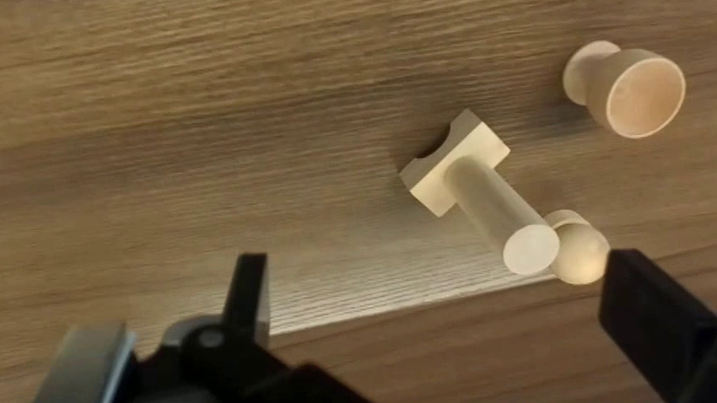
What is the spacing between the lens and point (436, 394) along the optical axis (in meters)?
0.522

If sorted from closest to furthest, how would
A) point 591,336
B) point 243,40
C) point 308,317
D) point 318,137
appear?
point 243,40 < point 318,137 < point 308,317 < point 591,336

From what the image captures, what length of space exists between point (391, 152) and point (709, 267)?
289 millimetres

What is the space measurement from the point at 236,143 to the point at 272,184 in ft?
0.121

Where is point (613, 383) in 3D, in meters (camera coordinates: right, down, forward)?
(0.224, 0.160, 0.554)

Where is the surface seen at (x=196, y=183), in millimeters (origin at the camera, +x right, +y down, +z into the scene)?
(-107, -12, 402)

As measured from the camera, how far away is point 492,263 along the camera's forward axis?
470 mm

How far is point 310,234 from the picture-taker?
433 millimetres

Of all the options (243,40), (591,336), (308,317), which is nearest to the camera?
(243,40)

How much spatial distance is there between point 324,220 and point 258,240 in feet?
0.157

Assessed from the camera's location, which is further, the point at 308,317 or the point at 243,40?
the point at 308,317

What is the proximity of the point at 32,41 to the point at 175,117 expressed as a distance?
90 millimetres

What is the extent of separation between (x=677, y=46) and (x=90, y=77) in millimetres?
373

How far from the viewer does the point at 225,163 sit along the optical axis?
15.72 inches

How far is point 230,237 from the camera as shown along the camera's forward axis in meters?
0.424

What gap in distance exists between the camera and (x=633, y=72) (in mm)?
357

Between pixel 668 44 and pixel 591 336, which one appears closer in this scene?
pixel 668 44

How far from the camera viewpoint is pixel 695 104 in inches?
17.19

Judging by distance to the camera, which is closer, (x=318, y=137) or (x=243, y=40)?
(x=243, y=40)

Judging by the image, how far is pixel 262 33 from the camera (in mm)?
367

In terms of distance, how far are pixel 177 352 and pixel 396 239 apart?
338 mm

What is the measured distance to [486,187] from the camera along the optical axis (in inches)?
13.66

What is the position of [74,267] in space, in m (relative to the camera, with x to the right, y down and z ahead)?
(-0.194, 0.045, 0.417)
